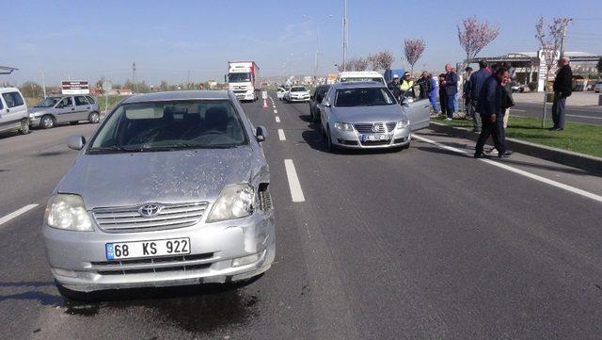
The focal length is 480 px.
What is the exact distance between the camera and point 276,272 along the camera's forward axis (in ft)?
13.6

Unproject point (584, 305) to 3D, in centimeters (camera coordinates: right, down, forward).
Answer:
(201, 96, 342)

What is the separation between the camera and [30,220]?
6.10 metres

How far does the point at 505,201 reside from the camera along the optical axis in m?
6.31

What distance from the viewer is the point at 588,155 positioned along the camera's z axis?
845 centimetres

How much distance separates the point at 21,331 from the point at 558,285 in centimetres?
393

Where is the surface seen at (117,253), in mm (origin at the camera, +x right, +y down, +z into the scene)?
(-1241, 565, 3262)

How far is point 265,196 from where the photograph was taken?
159 inches

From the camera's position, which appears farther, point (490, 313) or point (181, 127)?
point (181, 127)

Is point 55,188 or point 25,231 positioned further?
point 25,231

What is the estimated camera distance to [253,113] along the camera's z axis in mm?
27516

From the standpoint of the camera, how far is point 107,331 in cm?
325

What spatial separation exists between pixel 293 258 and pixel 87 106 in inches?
909

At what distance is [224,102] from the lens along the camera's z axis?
5.27 metres

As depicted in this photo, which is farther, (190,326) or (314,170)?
(314,170)

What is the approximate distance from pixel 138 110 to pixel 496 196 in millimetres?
4709

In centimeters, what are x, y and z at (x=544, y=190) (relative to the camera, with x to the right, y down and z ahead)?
(343, 29, 682)

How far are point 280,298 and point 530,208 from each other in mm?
3762

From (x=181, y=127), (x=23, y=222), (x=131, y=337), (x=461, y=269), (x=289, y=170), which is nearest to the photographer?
(x=131, y=337)

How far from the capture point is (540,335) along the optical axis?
3.05 metres

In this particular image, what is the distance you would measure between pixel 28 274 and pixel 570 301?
4.41 m

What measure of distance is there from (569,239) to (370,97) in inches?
301

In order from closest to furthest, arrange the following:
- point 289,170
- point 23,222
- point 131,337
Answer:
point 131,337 → point 23,222 → point 289,170
